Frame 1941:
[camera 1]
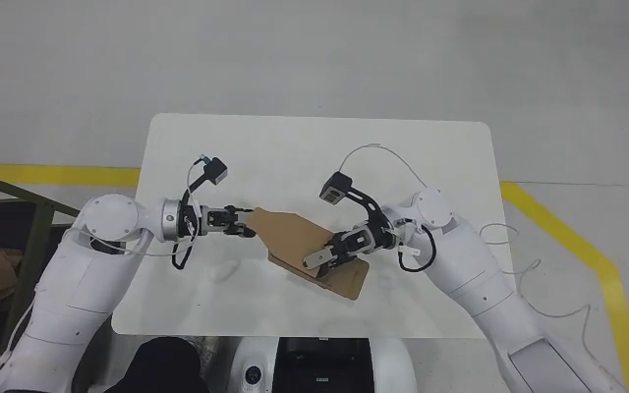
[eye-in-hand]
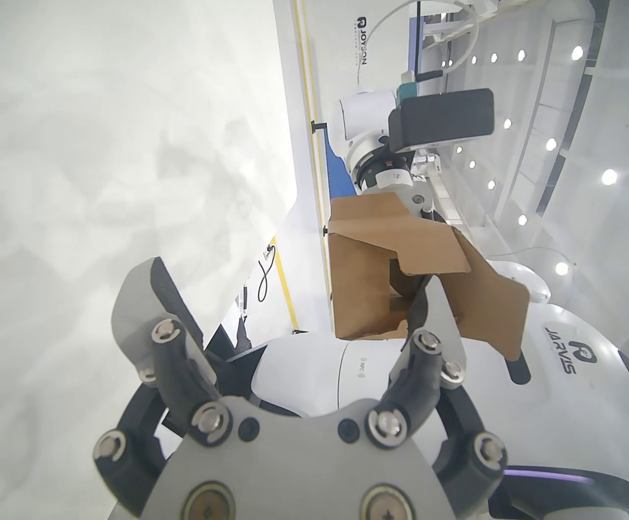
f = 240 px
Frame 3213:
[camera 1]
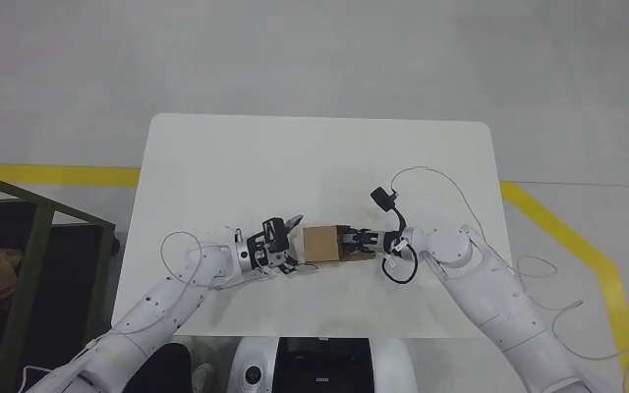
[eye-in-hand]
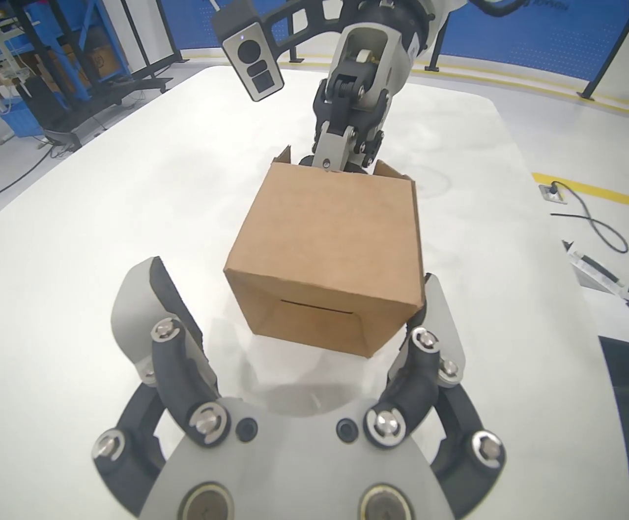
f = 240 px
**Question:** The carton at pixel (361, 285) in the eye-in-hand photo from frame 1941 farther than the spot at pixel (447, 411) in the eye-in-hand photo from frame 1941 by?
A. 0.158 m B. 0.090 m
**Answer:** B

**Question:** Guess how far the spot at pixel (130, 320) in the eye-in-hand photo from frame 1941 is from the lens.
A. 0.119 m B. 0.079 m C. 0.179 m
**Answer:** B

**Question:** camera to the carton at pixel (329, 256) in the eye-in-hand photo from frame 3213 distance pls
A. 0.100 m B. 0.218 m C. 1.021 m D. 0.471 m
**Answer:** A

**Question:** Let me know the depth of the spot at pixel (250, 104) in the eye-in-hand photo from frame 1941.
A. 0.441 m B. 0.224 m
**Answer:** A

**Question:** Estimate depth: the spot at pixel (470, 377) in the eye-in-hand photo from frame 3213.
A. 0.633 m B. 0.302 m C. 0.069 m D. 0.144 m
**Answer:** D

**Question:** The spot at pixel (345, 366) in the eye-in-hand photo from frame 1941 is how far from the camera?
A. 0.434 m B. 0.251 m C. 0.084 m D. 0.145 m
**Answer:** A

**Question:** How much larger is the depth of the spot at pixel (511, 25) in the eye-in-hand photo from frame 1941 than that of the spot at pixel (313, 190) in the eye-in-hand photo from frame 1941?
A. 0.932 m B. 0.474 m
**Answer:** A

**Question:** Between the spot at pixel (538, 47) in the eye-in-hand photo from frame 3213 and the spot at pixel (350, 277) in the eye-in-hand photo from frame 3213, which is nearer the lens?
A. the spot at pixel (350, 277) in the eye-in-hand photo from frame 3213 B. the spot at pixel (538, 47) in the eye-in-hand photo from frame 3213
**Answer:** A

